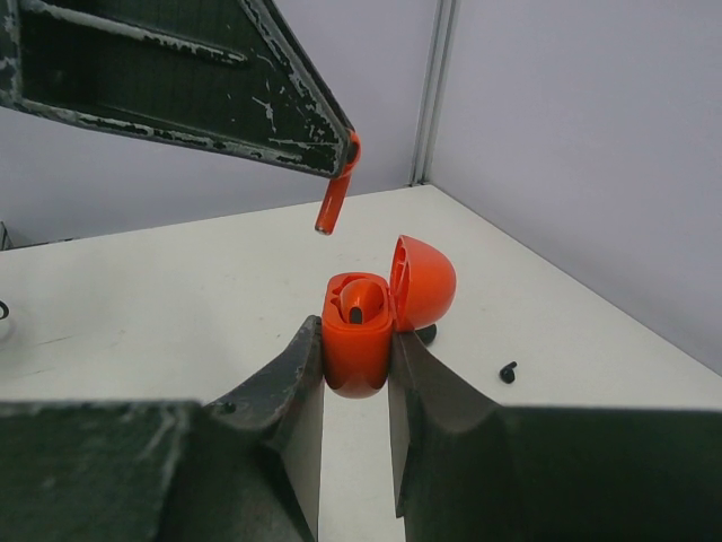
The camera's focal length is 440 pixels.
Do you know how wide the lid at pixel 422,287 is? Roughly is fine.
around 2 centimetres
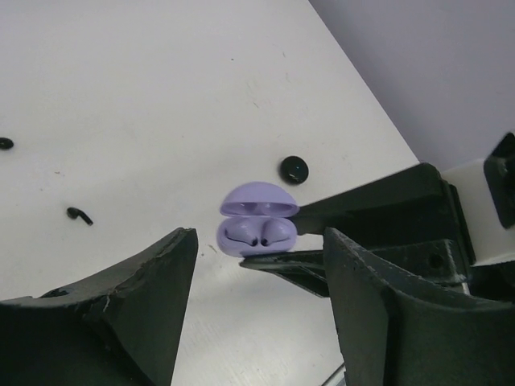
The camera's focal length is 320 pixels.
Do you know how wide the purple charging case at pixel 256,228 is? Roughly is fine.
around 4 centimetres
